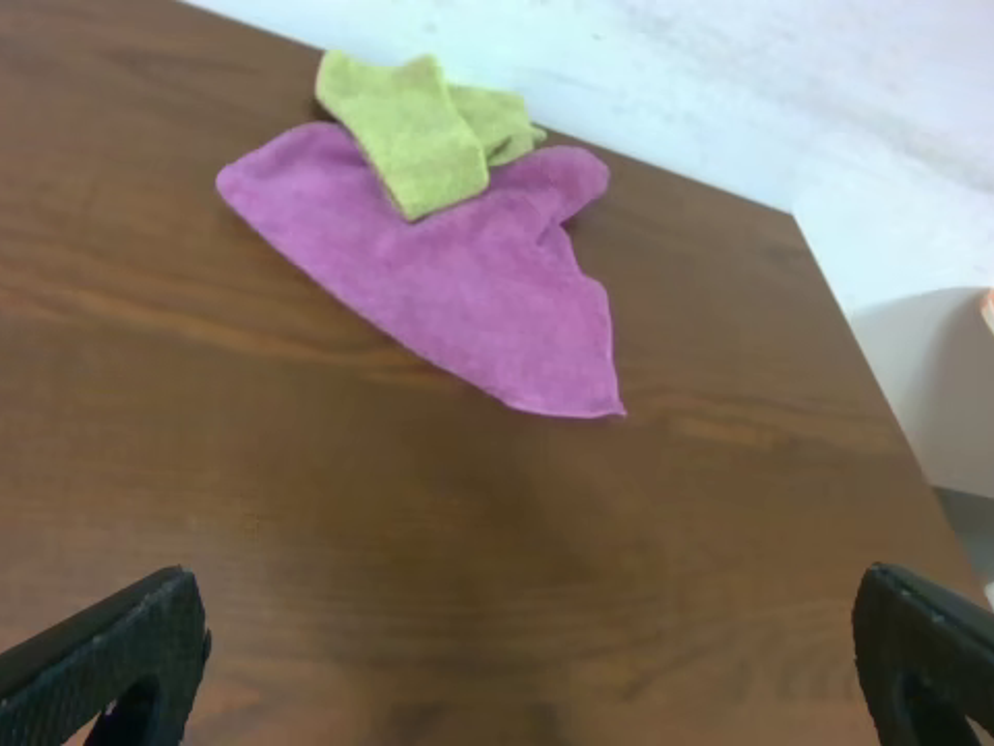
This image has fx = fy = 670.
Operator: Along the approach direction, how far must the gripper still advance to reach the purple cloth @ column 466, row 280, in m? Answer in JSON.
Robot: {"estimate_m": 0.388}
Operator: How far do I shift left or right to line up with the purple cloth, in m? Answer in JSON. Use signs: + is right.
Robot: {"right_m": -0.039}
